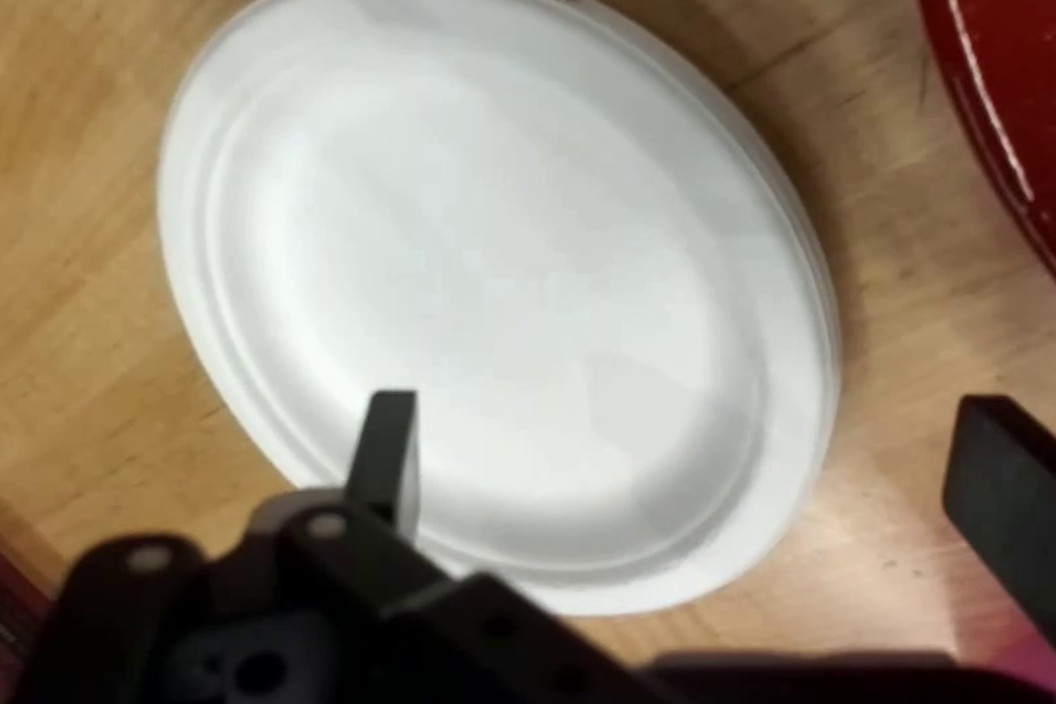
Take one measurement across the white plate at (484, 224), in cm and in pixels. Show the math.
Actual span ≈ 14.4 cm
Opposite edges: (177, 96), (824, 450)
Span in pixels = √((824 - 177)² + (450 - 96)²) = 738 px
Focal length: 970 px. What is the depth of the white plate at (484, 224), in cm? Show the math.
Depth = focal length × actual span / span in pixels = 970 × 14.4 / 738 = 18.9 cm
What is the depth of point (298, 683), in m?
0.114
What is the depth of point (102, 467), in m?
0.334
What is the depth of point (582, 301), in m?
0.196
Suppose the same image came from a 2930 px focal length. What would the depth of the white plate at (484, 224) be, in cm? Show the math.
Depth = focal length × actual span / span in pixels = 2930 × 14.4 / 738 = 57.2 cm
